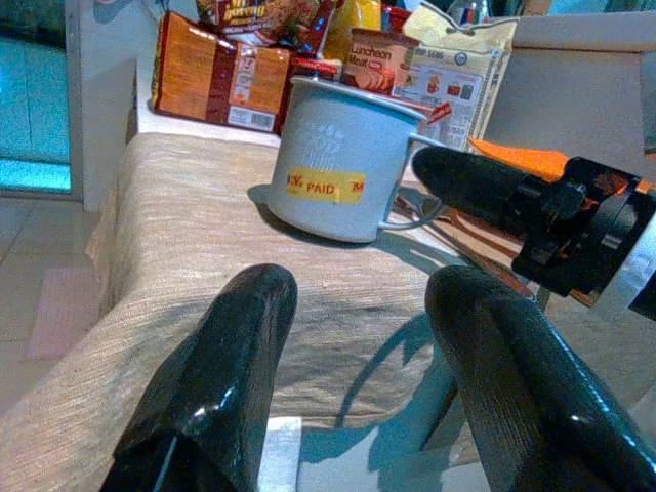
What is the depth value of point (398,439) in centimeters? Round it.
33 centimetres
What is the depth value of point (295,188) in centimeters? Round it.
24 centimetres
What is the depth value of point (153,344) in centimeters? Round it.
17 centimetres
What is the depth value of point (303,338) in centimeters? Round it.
21 centimetres
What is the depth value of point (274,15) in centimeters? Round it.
55 centimetres
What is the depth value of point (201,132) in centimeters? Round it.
52 centimetres
